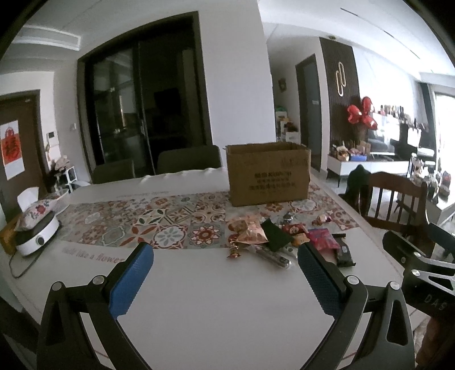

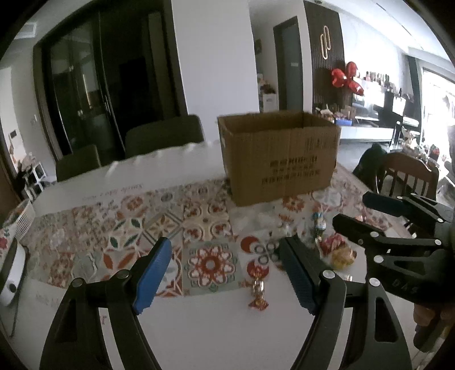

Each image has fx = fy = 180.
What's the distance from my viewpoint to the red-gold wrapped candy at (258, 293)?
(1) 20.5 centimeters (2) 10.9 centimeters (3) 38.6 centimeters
(1) 20.5 centimeters
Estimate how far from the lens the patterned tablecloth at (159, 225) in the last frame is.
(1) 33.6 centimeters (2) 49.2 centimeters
(1) 33.6 centimeters
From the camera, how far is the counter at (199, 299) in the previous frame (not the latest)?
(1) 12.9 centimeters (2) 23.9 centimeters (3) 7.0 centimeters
(2) 23.9 centimeters
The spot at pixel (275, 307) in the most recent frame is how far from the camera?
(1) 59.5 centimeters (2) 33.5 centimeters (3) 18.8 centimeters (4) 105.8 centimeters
(3) 18.8 centimeters
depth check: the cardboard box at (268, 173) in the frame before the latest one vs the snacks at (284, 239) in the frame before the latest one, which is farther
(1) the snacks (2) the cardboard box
(2) the cardboard box
